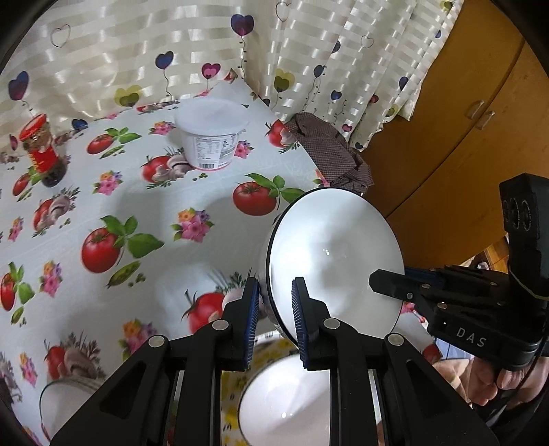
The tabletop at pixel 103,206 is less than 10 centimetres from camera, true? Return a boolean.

false

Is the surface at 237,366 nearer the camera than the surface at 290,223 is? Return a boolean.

true

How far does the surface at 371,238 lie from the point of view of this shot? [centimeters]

16.2 centimetres

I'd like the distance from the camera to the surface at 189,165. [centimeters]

32.4 centimetres

